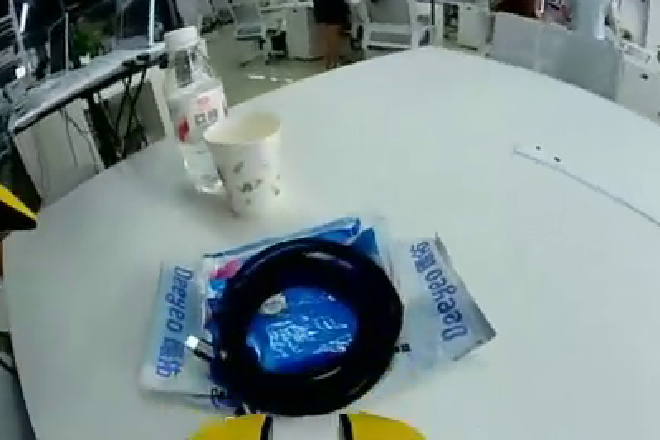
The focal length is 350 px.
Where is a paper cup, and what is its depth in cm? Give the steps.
Position in the image: (252, 169)
Edge pixels: (220, 175), (279, 153)
Span in pixels = √((279 − 220)² + (175 − 153)²) = 63 px
Real span ≈ 5.4 cm
Distance = focal length × real span ÷ span in pixels = 350 × 5.4 ÷ 63 = 30.0 cm
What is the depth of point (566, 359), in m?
0.177
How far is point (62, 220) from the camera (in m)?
0.386
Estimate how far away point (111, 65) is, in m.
0.406
